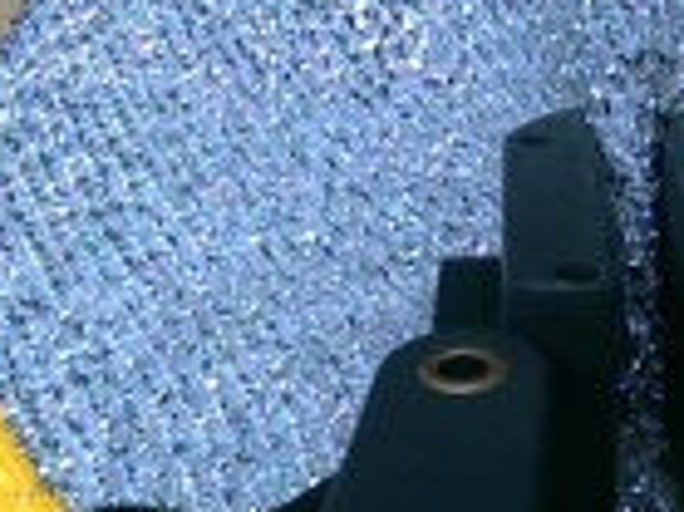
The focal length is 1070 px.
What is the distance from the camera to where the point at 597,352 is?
0.076 m

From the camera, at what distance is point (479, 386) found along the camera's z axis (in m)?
0.071

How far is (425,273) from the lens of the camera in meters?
0.113

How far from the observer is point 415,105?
12.0cm

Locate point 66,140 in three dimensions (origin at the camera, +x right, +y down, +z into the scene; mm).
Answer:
(-33, -14, 138)

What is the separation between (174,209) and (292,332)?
0.074 feet

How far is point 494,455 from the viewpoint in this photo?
0.210 ft

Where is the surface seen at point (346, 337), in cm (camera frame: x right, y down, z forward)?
(0.1, 0.8, 11.5)

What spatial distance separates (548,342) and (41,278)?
0.074m

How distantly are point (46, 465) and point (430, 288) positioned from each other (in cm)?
4.5

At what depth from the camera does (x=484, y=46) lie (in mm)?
119

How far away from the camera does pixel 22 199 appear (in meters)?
0.137

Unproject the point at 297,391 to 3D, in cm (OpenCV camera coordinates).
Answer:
(-0.4, 1.4, 11.4)

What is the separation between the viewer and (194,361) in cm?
12.0

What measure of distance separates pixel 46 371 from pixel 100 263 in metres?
0.013

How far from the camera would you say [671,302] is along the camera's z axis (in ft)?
0.298
